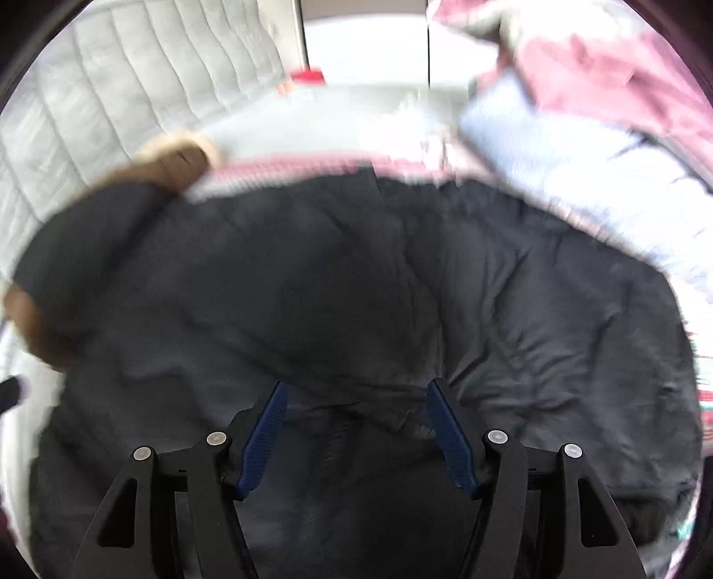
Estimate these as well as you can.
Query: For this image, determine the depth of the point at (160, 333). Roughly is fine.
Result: 6 inches
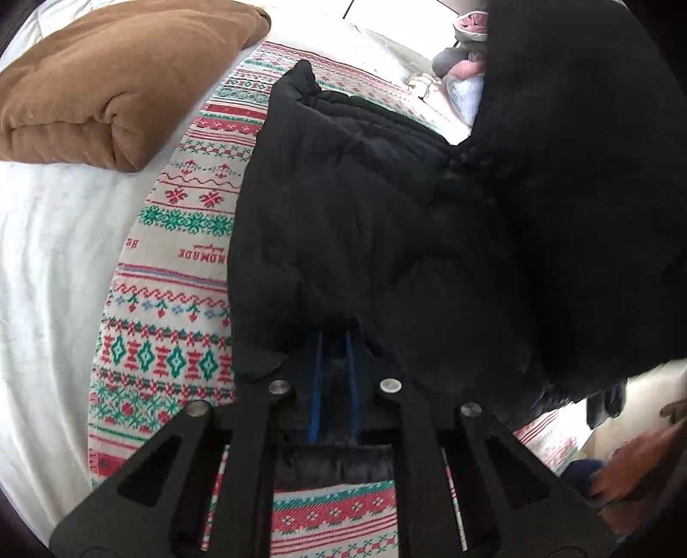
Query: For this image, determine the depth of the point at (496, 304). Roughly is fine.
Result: 6 inches
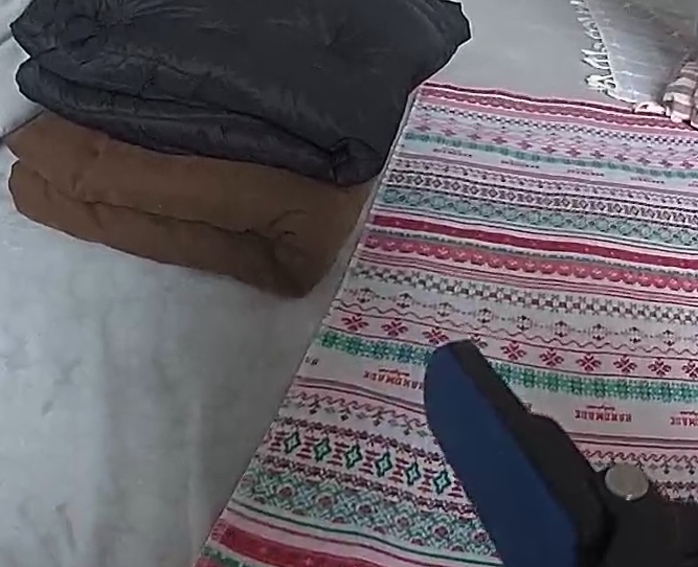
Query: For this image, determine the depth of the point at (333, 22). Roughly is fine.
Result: 18 inches
